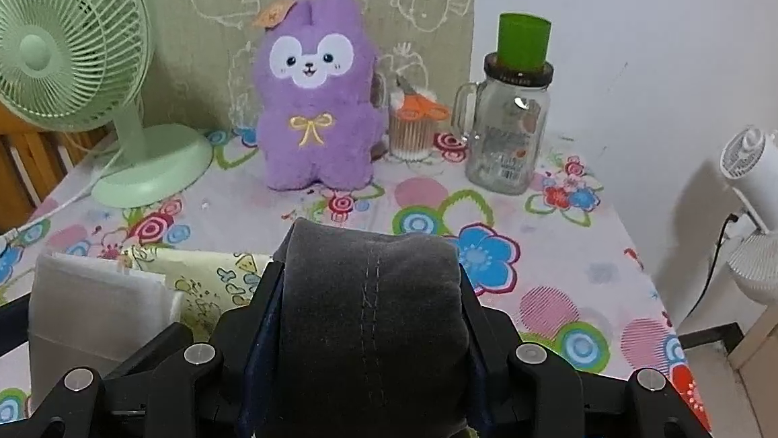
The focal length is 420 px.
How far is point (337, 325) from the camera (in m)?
0.090
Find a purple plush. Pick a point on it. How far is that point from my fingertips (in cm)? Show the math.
Where the fingertips would meet: pixel (367, 283), depth ~ 12.9 cm
Purple plush: pixel (320, 126), depth ~ 41.9 cm
Forward = object depth - fingertip depth = 41.9 - 12.9 = 29.0 cm
Right of the fingertips ~ -4.5 cm
Down from the fingertips ~ -8.1 cm
Distance = sqrt(forward**2 + right**2 + down**2) = sqrt(29.0**2 + (-4.5)**2 + (-8.1)**2) = 30.4 cm
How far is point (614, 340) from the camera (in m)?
0.271
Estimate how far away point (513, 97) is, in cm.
37.9
